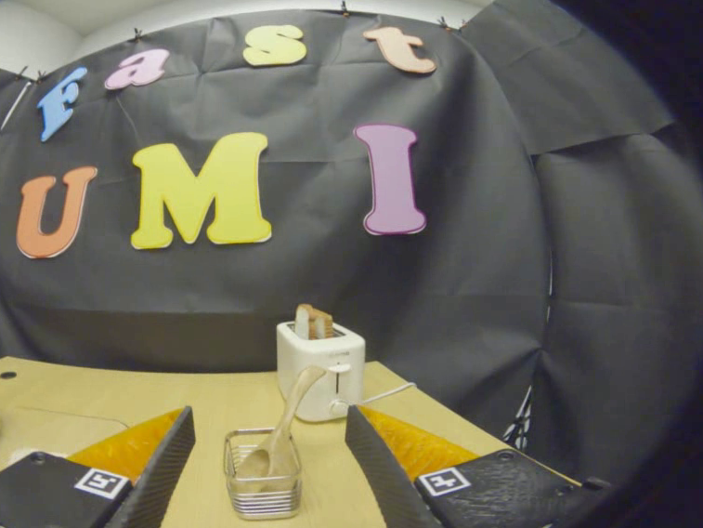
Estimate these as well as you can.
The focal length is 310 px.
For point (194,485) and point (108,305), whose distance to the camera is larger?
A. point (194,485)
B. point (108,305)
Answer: B. point (108,305)
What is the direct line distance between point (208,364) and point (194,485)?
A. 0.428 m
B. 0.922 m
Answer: A. 0.428 m
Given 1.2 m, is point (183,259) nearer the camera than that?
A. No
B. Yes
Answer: B. Yes
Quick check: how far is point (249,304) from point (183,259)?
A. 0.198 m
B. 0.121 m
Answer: A. 0.198 m
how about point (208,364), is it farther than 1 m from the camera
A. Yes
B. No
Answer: B. No
